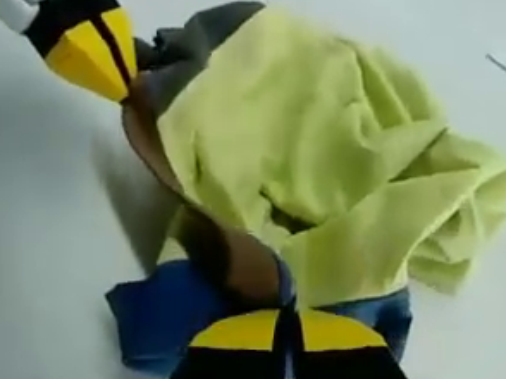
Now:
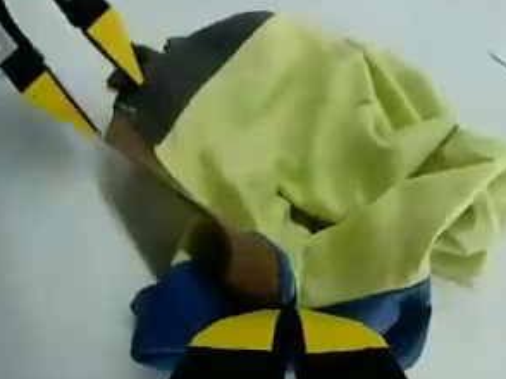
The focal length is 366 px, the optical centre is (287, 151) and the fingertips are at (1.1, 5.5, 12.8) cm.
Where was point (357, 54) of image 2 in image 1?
[348, 51]
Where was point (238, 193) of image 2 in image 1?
[226, 191]
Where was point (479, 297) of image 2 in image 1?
[461, 304]
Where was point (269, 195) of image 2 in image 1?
[253, 194]
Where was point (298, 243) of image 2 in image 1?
[278, 244]
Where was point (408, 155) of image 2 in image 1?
[393, 158]
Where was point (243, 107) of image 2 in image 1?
[231, 102]
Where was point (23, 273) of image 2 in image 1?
[15, 265]
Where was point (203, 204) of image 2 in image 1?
[195, 201]
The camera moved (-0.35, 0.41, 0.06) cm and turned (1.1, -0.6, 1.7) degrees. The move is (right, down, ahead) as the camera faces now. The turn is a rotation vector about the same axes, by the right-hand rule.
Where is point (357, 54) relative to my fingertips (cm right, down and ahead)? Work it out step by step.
Match in image 1: (348, 51)
Lens distortion: small
With the camera's turn undone = (348, 51) rotated by (-1.1, 0.6, -1.7) degrees = (349, 57)
Parallax in x = 349 − 357 = -8 px, too small to triangulate
Depth ≈ 26.9 cm
Right of the camera ≈ 5.3 cm
Down from the camera ≈ -7.5 cm
From the fingertips = (right, down, depth) − fingertips = (5.3, -7.5, 26.9) − (1.1, 5.5, 12.8) = (4.2, -13.0, 14.1) cm
Would the fingertips close on that exact spot? no
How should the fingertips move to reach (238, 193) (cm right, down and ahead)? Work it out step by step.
Match in image 1: (226, 191)
Lens distortion: small
With the camera's turn undone = (226, 191) rotated by (-1.1, 0.6, -1.7) degrees = (231, 200)
Parallax in x = 231 − 238 = -7 px, too small to triangulate
Depth ≈ 18.0 cm
Right of the camera = (x − centre x) × depth ÷ focal length = (238 − 287) × 18.0 ÷ 366 = -2.4 cm
Down from the camera = (y − centre y) × depth ÷ focal length = (193 − 151) × 18.0 ÷ 366 = 2.1 cm
From the fingertips = (right, down, depth) − fingertips = (-2.4, 2.1, 18.0) − (1.1, 5.5, 12.8) = (-3.5, -3.4, 5.2) cm
Would the fingertips close on that exact spot? no
